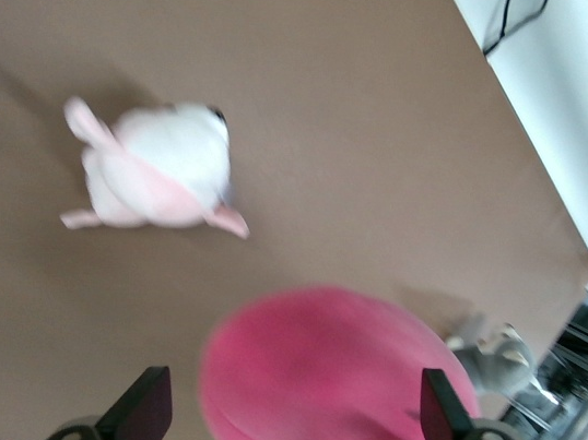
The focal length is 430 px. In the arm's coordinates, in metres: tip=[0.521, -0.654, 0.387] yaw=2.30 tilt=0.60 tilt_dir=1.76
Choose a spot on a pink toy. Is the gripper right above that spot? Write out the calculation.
Pink toy: pixel (310, 375)
Where the gripper would land: (164, 217)
Error right in the picture: about 0.018 m
Error up in the picture: about -0.016 m
Picture right, in the arm's axes = (cos(yaw), sin(yaw)) = (cos(2.30), sin(2.30)) = (-0.666, 0.746)
Picture up, in the arm's axes = (-sin(yaw), cos(yaw)) = (-0.746, -0.666)
Move = error right * picture right + error up * picture up = 0.018 * (-0.666, 0.746) + (-0.016) * (-0.746, -0.666) = (0.000, 0.024) m
Target = tip + move = (0.521, -0.654) + (0.000, 0.024) = (0.521, -0.630) m
Length of the move = sqrt(0.000^2 + 0.024^2) = 0.024 m
Lined up (within 0.02 m)? 0.024 >= 0.02, so no
